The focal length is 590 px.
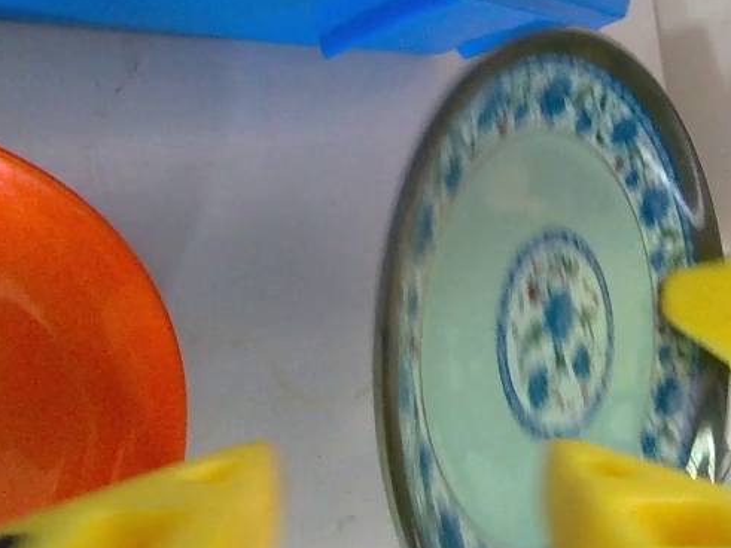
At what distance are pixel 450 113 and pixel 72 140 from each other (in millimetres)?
121

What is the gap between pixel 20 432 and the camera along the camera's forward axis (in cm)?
15.6

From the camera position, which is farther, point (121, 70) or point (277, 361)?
point (277, 361)

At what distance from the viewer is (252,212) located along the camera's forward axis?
8.47 inches

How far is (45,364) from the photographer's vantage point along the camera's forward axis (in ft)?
0.524

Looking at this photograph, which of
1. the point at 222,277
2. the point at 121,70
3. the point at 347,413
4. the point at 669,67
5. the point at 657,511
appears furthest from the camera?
the point at 669,67

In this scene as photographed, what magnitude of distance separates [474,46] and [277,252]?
0.481ft

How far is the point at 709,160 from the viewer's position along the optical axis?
0.599 m

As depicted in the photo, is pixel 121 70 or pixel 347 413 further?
pixel 347 413

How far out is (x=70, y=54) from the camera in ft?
0.570

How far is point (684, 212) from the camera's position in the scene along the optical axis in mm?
177

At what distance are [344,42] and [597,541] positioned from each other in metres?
0.192

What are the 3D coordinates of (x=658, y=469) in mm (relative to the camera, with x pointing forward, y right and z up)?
(77, 40, -26)

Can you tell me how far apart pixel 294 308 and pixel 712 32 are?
58.6 cm

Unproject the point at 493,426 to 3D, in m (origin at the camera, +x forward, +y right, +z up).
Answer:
(0.135, 0.030, -0.035)

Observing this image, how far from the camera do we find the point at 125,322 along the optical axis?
168 millimetres

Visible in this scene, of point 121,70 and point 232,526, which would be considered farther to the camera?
point 121,70

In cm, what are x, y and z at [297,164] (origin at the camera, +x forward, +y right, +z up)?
(23.1, -2.7, 4.3)

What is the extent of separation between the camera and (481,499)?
0.128 m

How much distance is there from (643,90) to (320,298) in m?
0.138

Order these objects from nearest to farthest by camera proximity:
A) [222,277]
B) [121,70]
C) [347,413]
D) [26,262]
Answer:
[26,262], [121,70], [222,277], [347,413]

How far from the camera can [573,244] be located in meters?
0.163

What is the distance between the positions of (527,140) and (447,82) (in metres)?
0.178
